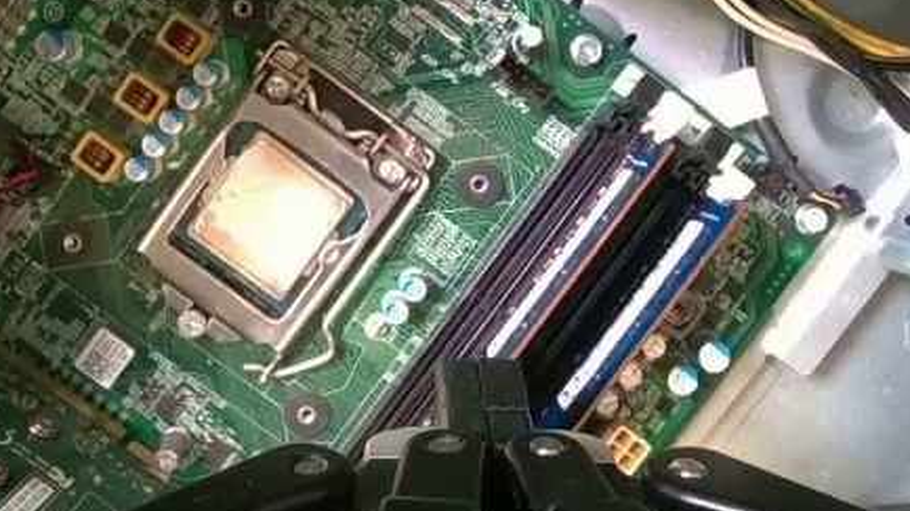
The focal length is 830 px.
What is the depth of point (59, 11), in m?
0.212
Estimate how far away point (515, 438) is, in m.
0.130
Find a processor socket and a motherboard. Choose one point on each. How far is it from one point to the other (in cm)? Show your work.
Processor socket: at (274, 228), depth ≈ 20.8 cm
Motherboard: at (217, 144), depth ≈ 20.9 cm
Difference across the image ≈ 2.5 cm
Depth difference = 20.9 - 20.8 = 0.1 cm
Straight-line distance = √(difference across the image² + depth difference²) = √(2.5² + 0.1²) = 2.5 cm
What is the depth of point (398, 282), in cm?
21.4
